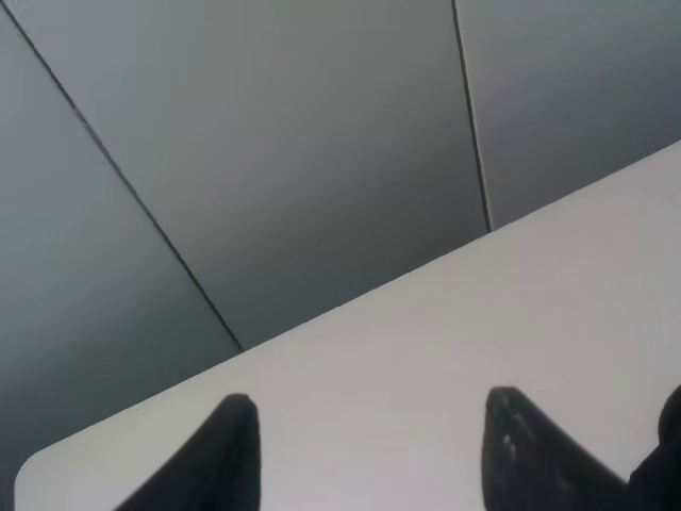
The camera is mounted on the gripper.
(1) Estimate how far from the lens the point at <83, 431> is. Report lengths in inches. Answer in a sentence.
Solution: I'd estimate 27.3 in.
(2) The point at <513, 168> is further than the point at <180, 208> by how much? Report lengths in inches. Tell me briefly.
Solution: Roughly 5.1 in.
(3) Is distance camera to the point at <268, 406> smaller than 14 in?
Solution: no
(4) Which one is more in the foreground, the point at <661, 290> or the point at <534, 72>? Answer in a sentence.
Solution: It's the point at <661, 290>.
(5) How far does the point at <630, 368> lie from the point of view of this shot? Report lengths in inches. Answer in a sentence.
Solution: Its depth is about 22.6 in.
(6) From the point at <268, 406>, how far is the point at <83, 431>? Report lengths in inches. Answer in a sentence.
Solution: My estimate is 8.2 in.
